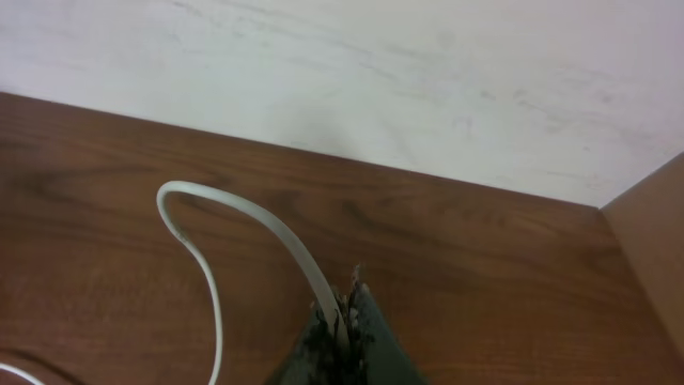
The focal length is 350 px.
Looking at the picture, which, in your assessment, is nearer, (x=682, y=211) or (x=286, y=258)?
(x=286, y=258)

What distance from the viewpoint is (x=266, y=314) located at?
298 millimetres

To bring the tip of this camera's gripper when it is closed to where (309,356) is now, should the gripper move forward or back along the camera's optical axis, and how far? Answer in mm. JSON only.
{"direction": "back", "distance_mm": 32}

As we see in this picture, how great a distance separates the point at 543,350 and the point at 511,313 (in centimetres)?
4.3

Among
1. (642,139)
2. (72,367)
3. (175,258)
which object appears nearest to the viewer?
(72,367)

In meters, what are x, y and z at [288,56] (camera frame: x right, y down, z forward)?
(-0.048, -0.128, 0.330)

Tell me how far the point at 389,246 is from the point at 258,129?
199mm

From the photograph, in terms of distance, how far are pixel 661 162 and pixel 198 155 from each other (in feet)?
1.852

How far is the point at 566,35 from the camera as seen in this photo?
311mm

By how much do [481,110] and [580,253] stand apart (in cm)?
23.8

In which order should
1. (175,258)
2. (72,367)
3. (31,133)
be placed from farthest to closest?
(31,133) > (175,258) > (72,367)

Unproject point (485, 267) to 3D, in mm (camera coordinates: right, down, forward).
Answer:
(165, 87, 388)

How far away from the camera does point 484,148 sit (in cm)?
41.9

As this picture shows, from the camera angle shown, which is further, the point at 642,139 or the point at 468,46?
the point at 642,139

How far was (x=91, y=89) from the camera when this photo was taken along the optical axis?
0.360 meters

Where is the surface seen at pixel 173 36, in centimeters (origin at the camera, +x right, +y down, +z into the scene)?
(-15.1, -14.1, 31.5)

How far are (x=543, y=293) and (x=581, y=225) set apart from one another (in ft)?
0.505

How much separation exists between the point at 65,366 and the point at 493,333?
0.361 metres

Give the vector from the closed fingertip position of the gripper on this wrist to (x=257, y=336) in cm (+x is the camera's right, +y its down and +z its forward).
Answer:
(-6.7, 8.5, 19.1)

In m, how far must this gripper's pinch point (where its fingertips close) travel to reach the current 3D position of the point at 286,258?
0.246

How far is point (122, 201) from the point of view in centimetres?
32.6

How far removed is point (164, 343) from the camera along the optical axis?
265 mm

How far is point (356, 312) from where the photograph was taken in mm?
77

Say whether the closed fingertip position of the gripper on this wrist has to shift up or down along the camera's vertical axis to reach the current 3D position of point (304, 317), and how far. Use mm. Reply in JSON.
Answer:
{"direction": "down", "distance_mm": 76}

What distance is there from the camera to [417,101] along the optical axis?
36.7 centimetres

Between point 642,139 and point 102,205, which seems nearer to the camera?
point 102,205

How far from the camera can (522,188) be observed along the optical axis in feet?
1.568
